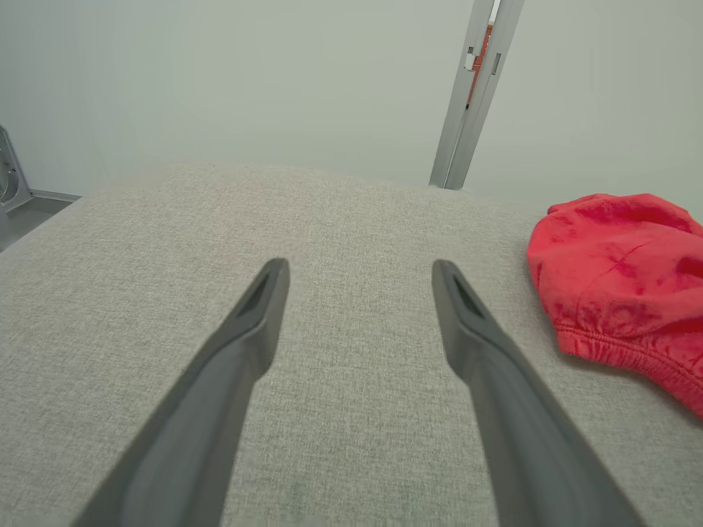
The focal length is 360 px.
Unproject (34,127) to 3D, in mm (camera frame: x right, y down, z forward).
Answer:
(-704, -301, 750)

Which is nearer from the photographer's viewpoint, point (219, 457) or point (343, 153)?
point (219, 457)

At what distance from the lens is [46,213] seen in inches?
34.29

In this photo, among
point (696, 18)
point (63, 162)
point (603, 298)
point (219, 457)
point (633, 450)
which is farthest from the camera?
point (63, 162)

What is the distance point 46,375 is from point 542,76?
761 millimetres

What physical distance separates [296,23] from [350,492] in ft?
2.247

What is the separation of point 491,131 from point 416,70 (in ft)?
0.602

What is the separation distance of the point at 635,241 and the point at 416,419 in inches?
7.86

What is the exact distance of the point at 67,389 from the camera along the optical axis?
183 mm

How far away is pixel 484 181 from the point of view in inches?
28.94

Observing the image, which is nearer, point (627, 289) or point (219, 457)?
point (219, 457)

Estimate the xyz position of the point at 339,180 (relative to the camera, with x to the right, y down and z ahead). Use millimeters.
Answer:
(-15, -99, 419)

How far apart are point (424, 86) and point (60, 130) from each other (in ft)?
2.563

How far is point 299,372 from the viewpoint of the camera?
203 millimetres

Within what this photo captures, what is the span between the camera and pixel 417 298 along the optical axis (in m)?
0.257

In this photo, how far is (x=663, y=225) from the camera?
0.277m

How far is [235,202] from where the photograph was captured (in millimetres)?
341

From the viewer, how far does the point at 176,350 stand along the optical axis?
8.12 inches

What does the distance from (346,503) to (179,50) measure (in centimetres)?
76.4

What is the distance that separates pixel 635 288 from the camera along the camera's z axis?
22.4cm

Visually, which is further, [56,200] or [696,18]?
[56,200]

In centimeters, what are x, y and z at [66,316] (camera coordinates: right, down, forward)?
(-17.8, 3.3, 21.8)

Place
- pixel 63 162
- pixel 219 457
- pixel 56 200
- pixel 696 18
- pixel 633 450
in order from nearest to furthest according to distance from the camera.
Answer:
pixel 219 457 → pixel 633 450 → pixel 696 18 → pixel 63 162 → pixel 56 200
